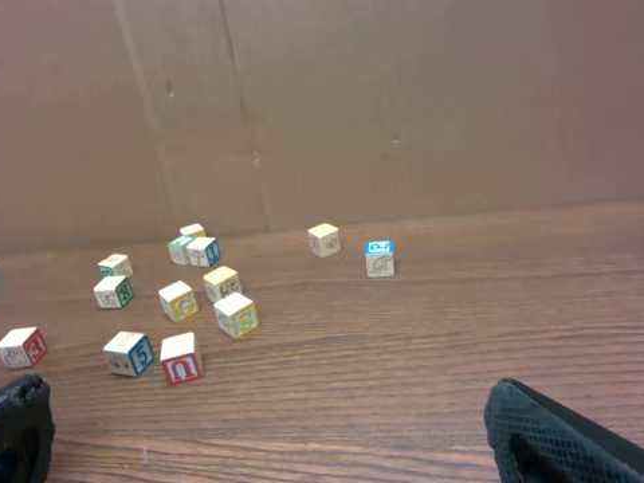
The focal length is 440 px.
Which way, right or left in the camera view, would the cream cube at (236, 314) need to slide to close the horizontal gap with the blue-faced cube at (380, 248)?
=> right
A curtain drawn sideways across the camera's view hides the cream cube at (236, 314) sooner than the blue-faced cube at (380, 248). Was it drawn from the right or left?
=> left
